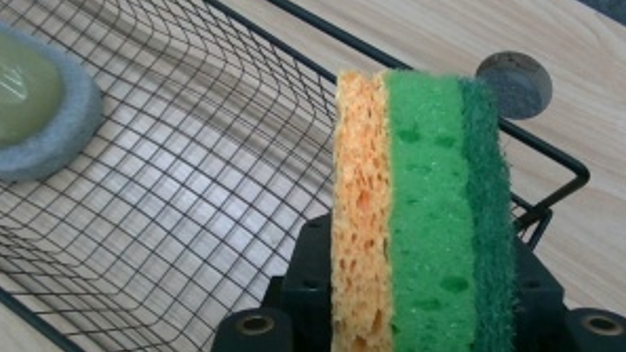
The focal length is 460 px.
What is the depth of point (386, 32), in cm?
29.7
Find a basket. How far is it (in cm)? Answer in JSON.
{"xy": [127, 247], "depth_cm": 24.6}
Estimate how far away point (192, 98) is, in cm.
27.5
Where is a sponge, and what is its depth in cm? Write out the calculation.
Location: (422, 258)
Edge pixels: (331, 271), (512, 273)
Size in the image = √((512 - 331)² + (273 - 271)²) = 181 px
Real size ≈ 2.7 cm
Distance = focal length × real size / size in the image = 460 × 2.7 / 181 = 6.9 cm
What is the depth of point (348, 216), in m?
0.07
